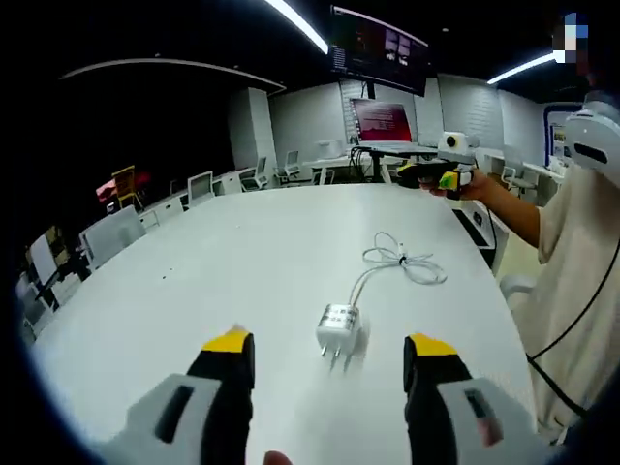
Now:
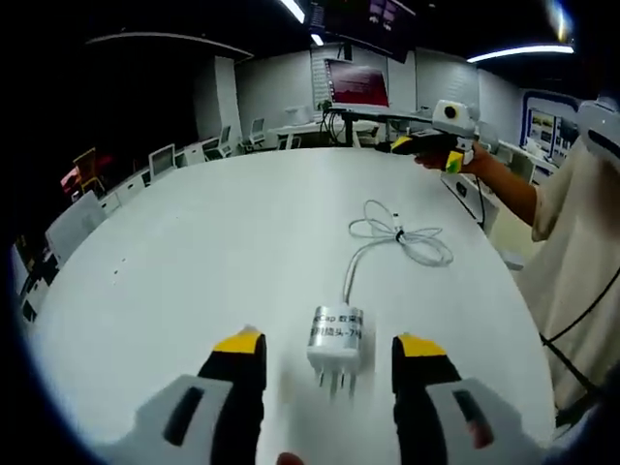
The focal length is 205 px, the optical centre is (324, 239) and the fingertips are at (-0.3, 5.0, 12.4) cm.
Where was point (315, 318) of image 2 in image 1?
[325, 310]
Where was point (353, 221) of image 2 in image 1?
[366, 250]
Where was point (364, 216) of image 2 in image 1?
[375, 246]
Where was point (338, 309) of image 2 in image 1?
[343, 306]
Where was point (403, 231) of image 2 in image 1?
[405, 257]
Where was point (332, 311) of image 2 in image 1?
[337, 307]
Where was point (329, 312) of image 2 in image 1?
[335, 307]
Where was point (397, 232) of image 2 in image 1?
[400, 258]
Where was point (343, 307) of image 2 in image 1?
[346, 306]
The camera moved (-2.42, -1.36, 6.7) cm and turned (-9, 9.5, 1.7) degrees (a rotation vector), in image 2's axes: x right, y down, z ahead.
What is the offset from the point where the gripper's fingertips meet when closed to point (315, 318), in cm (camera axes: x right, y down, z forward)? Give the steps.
Same point in image 1: (325, 310)
Lens distortion: small
Corrected for the turn = (325, 310) rotated by (9, -9.5, -1.7) degrees = (293, 277)
Shift in y = 277 - 318 = -41 px
Pixels from centre = 277 - 239 = 38 px
Depth = (focal length · move down - pixels from centre · move ahead) / shift = (205 · (-1.36) - 38 · 6.7) / (-41) = (-278.8 - 254.6) / (-41) = -533.4 / (-41) = 13.0 cm
Right of the camera ≈ -0.6 cm
Down from the camera ≈ 5.3 cm
Offset = (right, down, depth) - fingertips = (-0.6, 5.3, 13.0) - (-0.3, 5.0, 12.4) = (-0.3, 0.3, 0.6) cm
If I closed now, would that point be between the fingertips? maybe
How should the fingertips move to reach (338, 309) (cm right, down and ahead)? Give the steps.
Same point in image 1: (343, 306)
Lens distortion: small
Corrected for the turn = (343, 306) rotated by (9, -9.5, -1.7) degrees = (310, 272)
Shift in y = 272 - 309 = -37 px
Pixels from centre = 272 - 239 = 33 px
Depth = (focal length · move down - pixels from centre · move ahead) / shift = (205 · (-1.36) - 33 · 6.7) / (-37) = (-278.8 - 221.1) / (-37) = -499.9 / (-37) = 13.5 cm
Right of the camera ≈ 1.0 cm
Down from the camera ≈ 4.8 cm
Offset = (right, down, depth) - fingertips = (1.0, 4.8, 13.5) - (-0.3, 5.0, 12.4) = (1.3, -0.2, 1.1) cm
If I closed now, would that point be between the fingertips? maybe
